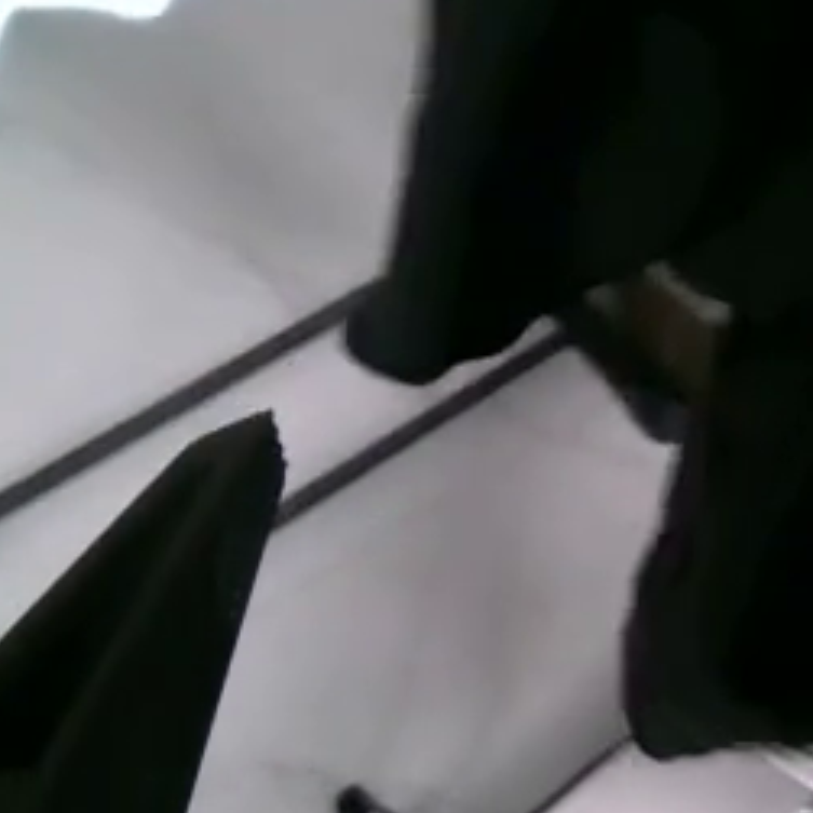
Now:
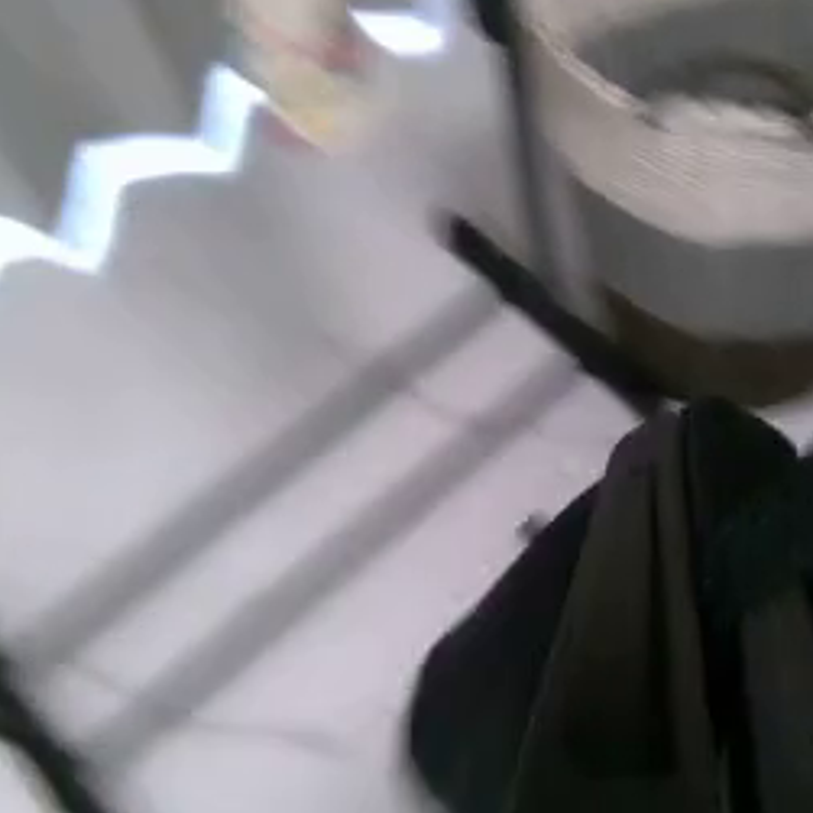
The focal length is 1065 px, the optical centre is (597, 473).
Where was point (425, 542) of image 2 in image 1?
[336, 533]
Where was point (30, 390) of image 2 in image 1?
out of view
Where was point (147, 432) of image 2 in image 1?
out of view
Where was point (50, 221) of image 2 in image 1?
out of view
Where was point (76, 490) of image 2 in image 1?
out of view
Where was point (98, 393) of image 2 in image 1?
out of view
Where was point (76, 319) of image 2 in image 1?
out of view
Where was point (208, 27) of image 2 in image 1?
out of view
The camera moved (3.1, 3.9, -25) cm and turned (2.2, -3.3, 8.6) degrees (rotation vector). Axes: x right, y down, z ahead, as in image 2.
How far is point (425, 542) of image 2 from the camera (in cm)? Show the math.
Match in image 1: (336, 533)
Lens distortion: small
With the camera's turn undone = (336, 533) rotated by (-2.2, 3.3, -8.6) degrees = (414, 607)
Shift in y = 607 - 542 = 65 px
Pixels from centre = 607 - 473 = 134 px
Depth = (focal length · move down - pixels from centre · move ahead) / shift = (1065 · 3.9 - 134 · (-25)) / 65 = (4153.5 - (-3350)) / 65 = 7503.5 / 65 = 115.4 cm
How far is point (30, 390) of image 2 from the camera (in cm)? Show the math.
Match in image 1: out of view, so can't triangulate
Estimated depth ≈ 124.8 cm
